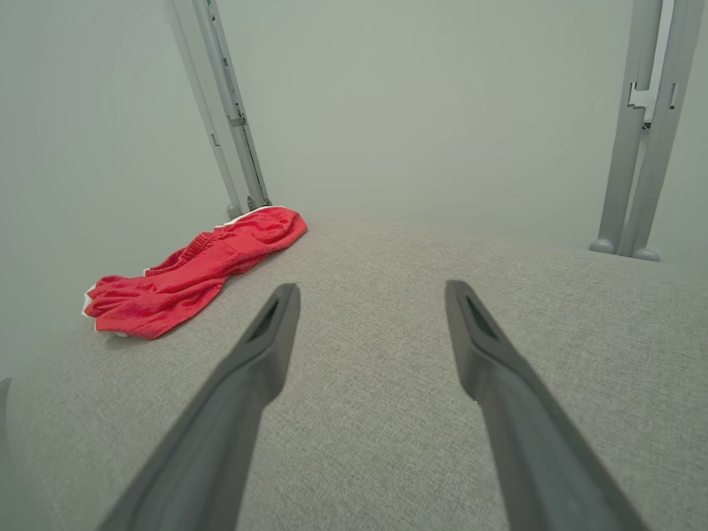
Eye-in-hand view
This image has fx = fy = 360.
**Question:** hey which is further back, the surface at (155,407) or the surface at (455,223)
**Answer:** the surface at (455,223)

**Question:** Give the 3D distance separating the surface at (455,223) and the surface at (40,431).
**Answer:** 77.7 cm

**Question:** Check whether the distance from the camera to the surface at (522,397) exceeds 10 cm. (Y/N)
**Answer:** N

